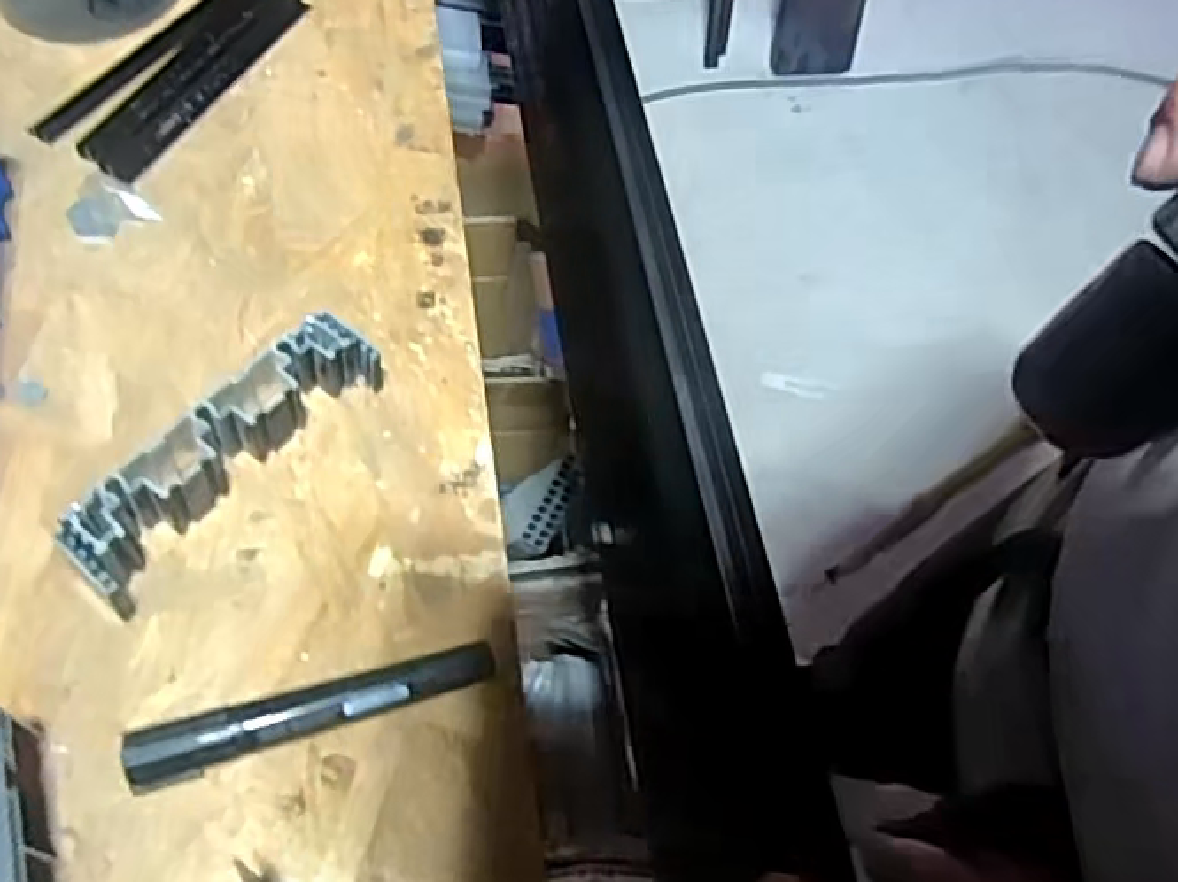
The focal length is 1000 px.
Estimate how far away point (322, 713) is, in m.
0.37
